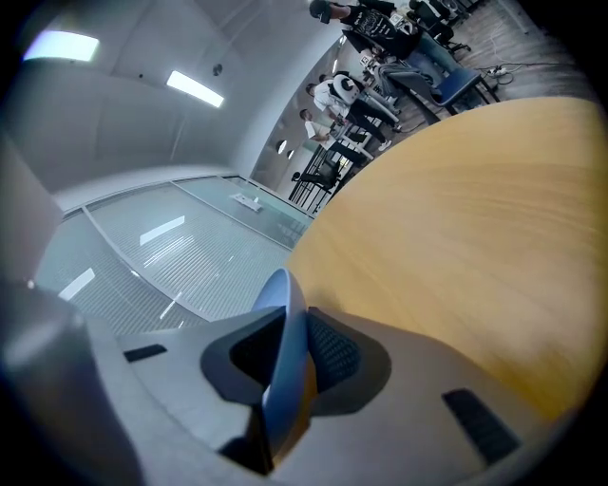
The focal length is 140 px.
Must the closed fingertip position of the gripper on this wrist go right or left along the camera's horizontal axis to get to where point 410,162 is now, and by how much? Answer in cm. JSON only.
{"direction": "right", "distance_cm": 14.8}

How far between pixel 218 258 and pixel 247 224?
0.710 m

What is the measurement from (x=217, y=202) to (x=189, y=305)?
1413mm

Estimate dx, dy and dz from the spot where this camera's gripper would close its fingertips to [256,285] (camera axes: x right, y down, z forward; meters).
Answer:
(-0.352, 0.289, 0.920)

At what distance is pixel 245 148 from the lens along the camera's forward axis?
10.257 feet

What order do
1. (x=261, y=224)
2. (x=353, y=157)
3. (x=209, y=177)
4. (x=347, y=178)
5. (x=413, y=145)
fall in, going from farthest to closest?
(x=347, y=178) → (x=353, y=157) → (x=209, y=177) → (x=261, y=224) → (x=413, y=145)

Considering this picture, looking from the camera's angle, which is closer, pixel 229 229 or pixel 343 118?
pixel 229 229

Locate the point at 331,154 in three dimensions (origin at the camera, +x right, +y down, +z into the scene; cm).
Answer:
(63.8, -200.1, 303.3)

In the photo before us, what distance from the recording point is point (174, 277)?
685 millimetres

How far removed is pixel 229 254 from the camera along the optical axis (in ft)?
3.655

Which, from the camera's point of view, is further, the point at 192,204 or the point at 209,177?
the point at 209,177

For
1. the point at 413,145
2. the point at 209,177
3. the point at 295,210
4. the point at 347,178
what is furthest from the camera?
the point at 295,210

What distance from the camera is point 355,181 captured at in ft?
1.021

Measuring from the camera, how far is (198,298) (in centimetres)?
69.2

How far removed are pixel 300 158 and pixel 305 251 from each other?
22.442 ft

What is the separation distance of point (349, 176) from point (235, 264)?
289.3 centimetres

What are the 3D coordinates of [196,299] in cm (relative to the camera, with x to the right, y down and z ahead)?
(-62.2, 34.5, 68.2)

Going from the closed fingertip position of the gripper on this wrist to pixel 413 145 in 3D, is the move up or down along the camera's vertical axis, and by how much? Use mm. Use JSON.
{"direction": "up", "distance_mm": 189}

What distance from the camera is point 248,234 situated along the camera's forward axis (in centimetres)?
149.1

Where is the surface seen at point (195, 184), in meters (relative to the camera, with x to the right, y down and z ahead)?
(-1.548, -0.791, 1.692)

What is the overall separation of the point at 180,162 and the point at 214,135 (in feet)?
5.072

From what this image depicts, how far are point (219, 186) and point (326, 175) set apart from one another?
1.962 m

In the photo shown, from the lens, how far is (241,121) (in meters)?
2.780

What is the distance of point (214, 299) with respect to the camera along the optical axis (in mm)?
753

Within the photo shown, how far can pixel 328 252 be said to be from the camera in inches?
9.97

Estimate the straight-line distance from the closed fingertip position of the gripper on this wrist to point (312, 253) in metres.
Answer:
0.230

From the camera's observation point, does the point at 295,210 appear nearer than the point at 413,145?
No
